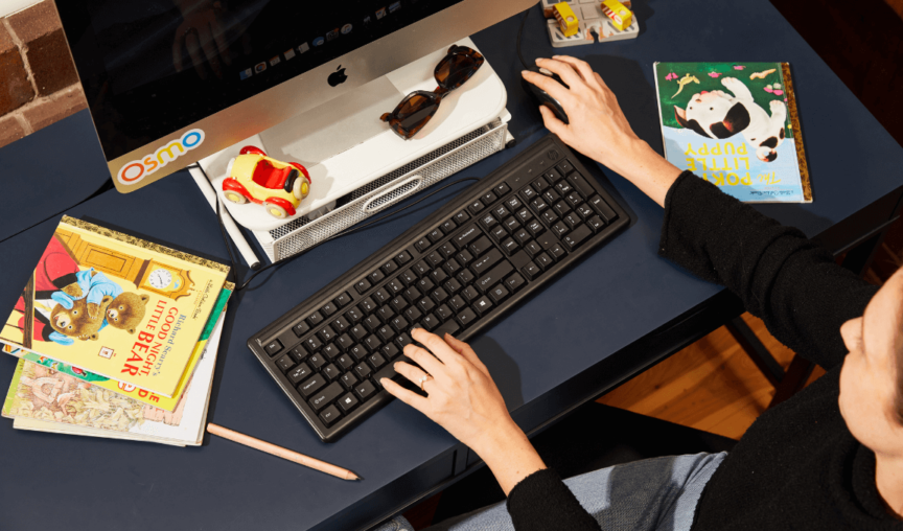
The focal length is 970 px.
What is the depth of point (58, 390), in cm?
102.3
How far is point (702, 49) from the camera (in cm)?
122.6
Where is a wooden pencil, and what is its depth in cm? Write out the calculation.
Position in the image: (282, 453)
Edge pixels: (207, 426), (359, 479)
Size in the image = sqrt((359 - 207)^2 + (479 - 426)^2) = 161 px
True size ≈ 16.5 cm
Depth = focal length * true size / size in the image = 970 * 16.5 / 161 = 99.4 cm
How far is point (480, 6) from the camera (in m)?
1.071
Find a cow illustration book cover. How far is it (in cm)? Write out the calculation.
Position in the image: (734, 128)
Edge pixels: (656, 63), (811, 192)
Size in the image = sqrt((811 - 656)^2 + (192 - 63)^2) = 202 px
True size ≈ 24.1 cm
Depth = focal length * true size / size in the image = 970 * 24.1 / 202 = 115.7 cm
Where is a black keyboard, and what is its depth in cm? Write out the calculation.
Position in the image: (436, 282)
Edge pixels: (282, 389), (593, 179)
Size in the image = sqrt((593 - 282)^2 + (389 - 179)^2) = 375 px
True size ≈ 41.1 cm
Depth = focal length * true size / size in the image = 970 * 41.1 / 375 = 106.3 cm
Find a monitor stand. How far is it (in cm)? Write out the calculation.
Position in the image: (362, 136)
Edge pixels: (221, 195), (500, 79)
Size in the image = sqrt((500 - 221)^2 + (195 - 79)^2) = 302 px
True size ≈ 34.0 cm
Depth = focal length * true size / size in the image = 970 * 34.0 / 302 = 109.2 cm
